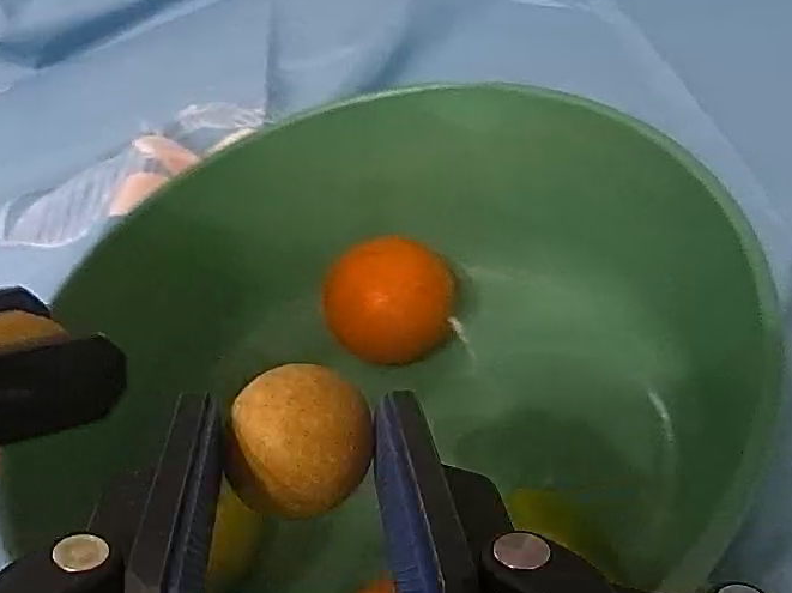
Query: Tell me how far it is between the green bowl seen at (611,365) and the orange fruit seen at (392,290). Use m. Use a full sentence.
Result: The green bowl seen at (611,365) and the orange fruit seen at (392,290) are 0.076 m apart.
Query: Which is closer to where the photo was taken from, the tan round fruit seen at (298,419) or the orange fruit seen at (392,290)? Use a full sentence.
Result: Comparing how far the tan round fruit seen at (298,419) and the orange fruit seen at (392,290) are from the camera, the nearer is the tan round fruit.
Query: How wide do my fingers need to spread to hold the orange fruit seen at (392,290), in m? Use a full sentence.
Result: The width across the orange fruit seen at (392,290) works out to 0.045 m.
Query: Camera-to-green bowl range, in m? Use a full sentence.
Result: Relative to the camera, the green bowl sits at a depth of 0.217 m.
